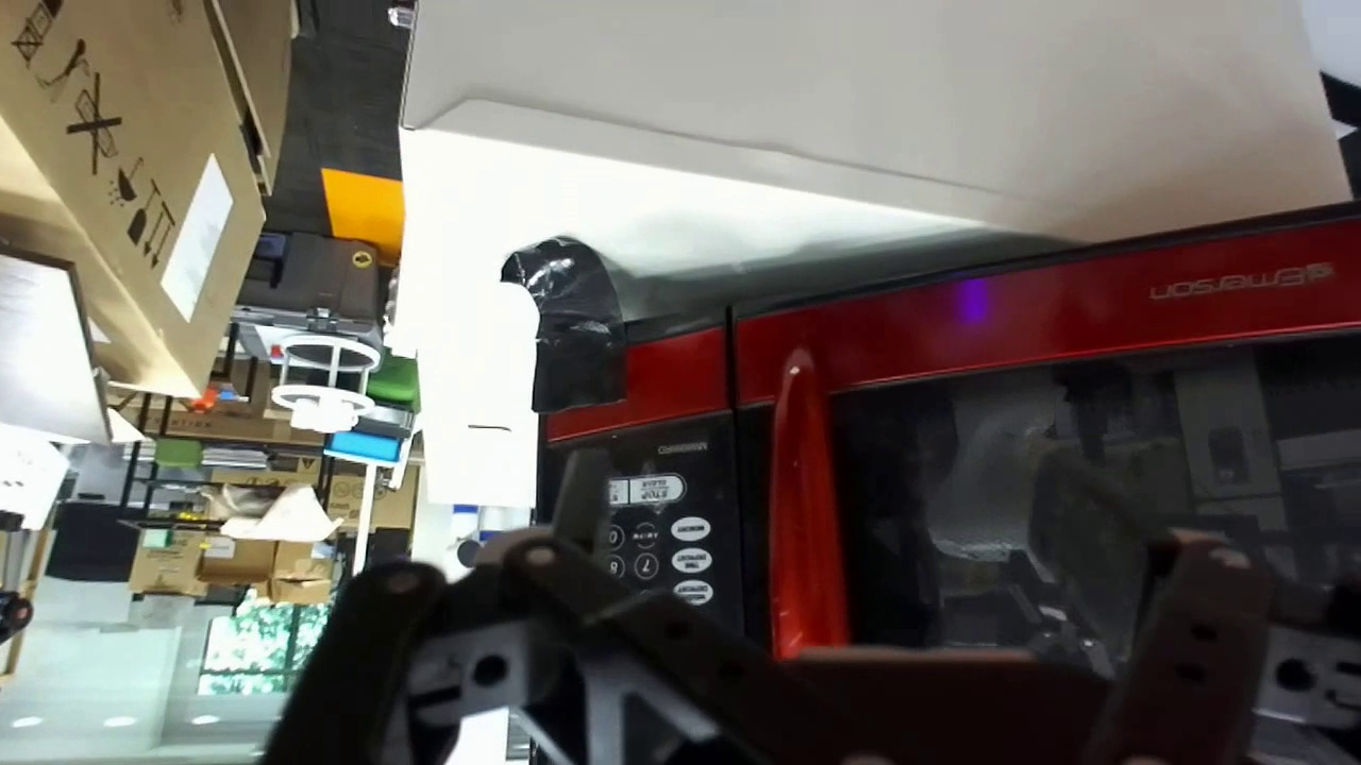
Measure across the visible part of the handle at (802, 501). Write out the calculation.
Physical size ~ 2.5 cm
Endpoints: (768, 504), (836, 499)
Size in pixels = sqrt((836 - 768)**2 + (504 - 499)**2) = 68 px
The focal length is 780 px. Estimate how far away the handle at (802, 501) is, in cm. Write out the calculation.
Distance from the camera = focal length * physical size / size in pixels = 780 * 2.5 / 68 = 28.7 cm
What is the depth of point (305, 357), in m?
2.836
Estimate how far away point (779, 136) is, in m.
0.304
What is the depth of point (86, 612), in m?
4.351
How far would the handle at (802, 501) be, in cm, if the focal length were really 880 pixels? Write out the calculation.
Distance from the camera = focal length * physical size / size in pixels = 880 * 2.5 / 68 = 32.4 cm
